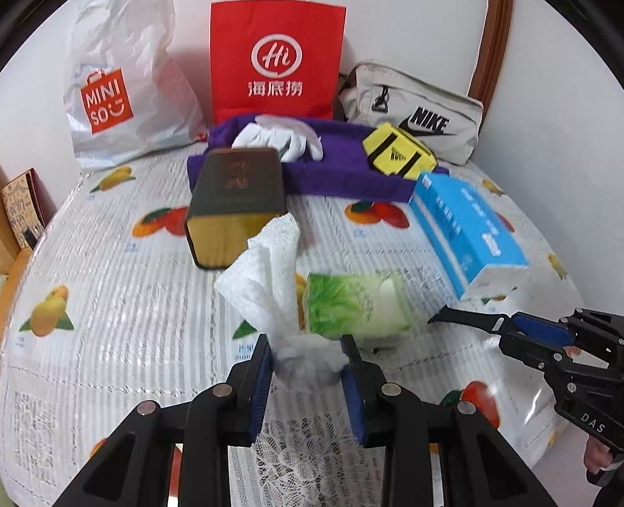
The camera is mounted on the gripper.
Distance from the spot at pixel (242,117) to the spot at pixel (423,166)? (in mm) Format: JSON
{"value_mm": 314}
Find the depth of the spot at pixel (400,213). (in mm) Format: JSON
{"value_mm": 309}
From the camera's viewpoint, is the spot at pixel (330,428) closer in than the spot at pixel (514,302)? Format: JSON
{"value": true}
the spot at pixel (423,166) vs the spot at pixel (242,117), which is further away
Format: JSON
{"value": "spot at pixel (242,117)"}
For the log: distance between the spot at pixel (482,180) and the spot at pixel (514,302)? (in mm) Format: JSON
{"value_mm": 366}
